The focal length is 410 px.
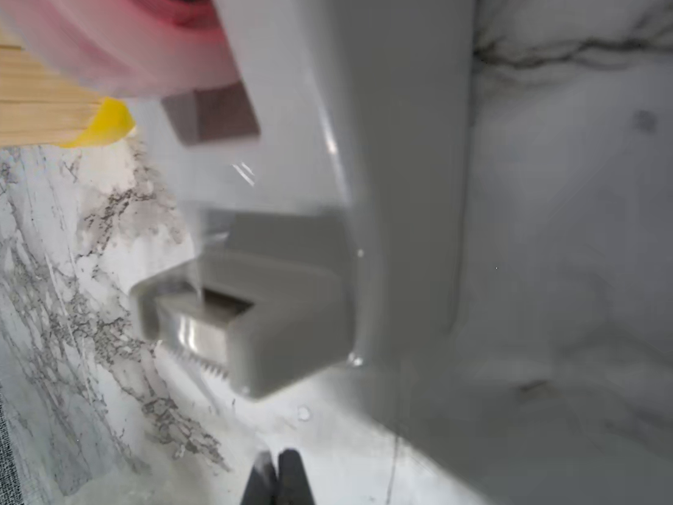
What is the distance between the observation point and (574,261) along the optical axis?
0.067 m

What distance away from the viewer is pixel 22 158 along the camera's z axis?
23.9 cm

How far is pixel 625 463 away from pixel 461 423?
25mm

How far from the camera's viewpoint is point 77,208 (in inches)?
7.67

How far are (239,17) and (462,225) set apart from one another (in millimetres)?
47

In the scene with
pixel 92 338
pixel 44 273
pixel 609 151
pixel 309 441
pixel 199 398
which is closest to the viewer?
pixel 609 151

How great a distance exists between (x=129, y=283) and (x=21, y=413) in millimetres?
389

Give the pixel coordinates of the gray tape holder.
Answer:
(279, 335)

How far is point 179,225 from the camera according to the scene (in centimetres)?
13.6

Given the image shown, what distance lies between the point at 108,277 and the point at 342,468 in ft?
0.462

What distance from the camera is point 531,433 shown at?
0.077 m

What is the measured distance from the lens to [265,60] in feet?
0.160

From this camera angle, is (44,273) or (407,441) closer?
(407,441)

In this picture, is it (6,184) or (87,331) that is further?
(6,184)

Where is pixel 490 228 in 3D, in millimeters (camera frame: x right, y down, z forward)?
(25, -4, 73)

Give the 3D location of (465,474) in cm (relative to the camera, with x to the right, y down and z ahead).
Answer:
(2.5, 4.1, 8.7)

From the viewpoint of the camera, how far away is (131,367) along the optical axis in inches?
7.38

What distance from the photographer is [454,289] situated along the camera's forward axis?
0.076m
